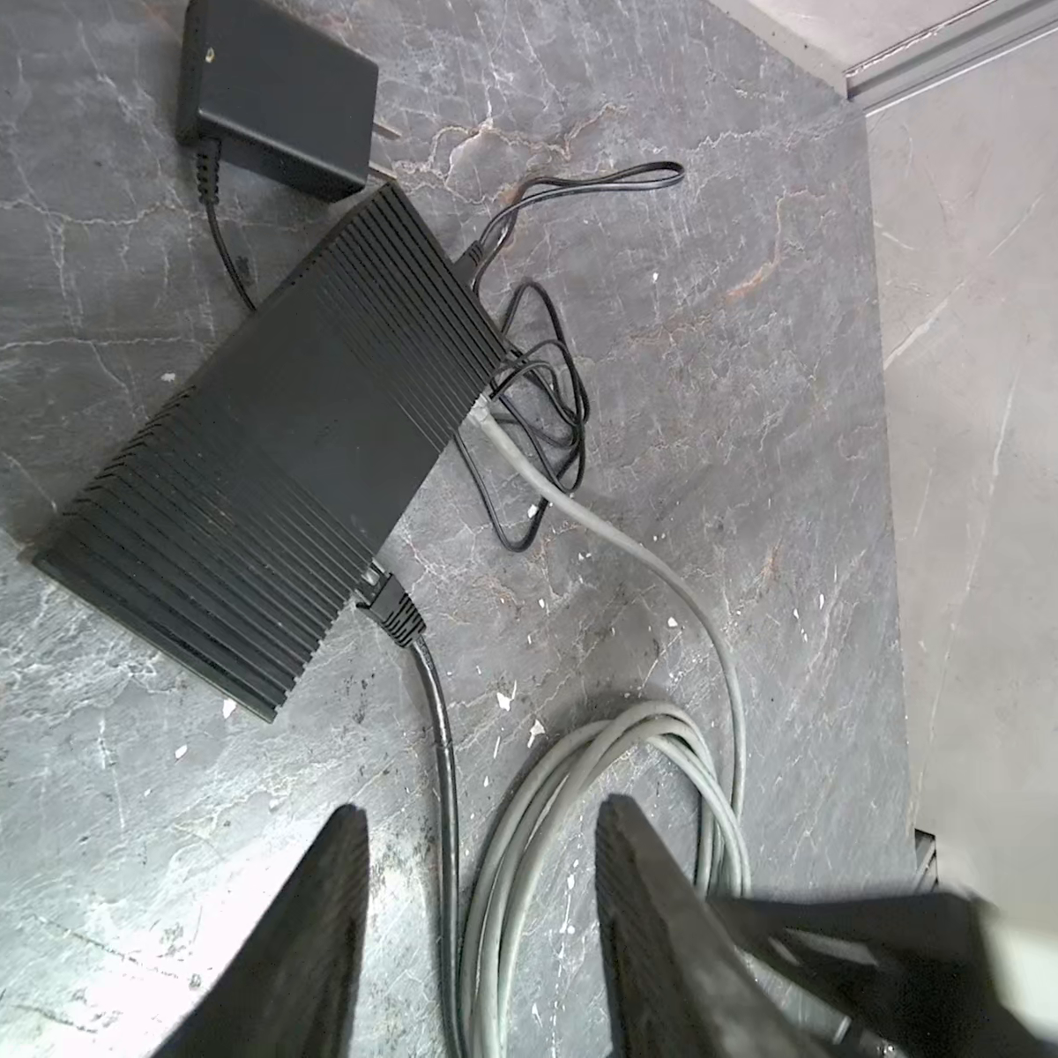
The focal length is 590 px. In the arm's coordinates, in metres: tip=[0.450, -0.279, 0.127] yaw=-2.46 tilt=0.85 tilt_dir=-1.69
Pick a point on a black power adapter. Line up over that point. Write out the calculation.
Black power adapter: at (277, 90)
Going straight down, the gripper lands at: (242, 708)
Gap right in the picture ≈ -0.009 m (measured parallel to the ground, though from here the point appears right of the landing spot)
Gap up in the picture ≈ 0.160 m
Picture right, in the arm's axes = (cos(yaw), sin(yaw)) = (cos(-2.46), sin(-2.46)) = (-0.777, -0.630)
Picture up, in the arm's axes = (-sin(yaw), cos(yaw)) = (0.630, -0.777)
Move = gap right × picture right + gap up × picture up = -0.009 × (-0.777, -0.630) + 0.160 × (0.630, -0.777) = (0.108, -0.119) m
Goal = tip + move = (0.450, -0.279) + (0.108, -0.119) = (0.558, -0.398) m
Length of the move = √(0.108² + (-0.119)²) = 0.161 m
Already lined up (within 0.02 m)? 0.161 ≥ 0.02, so no
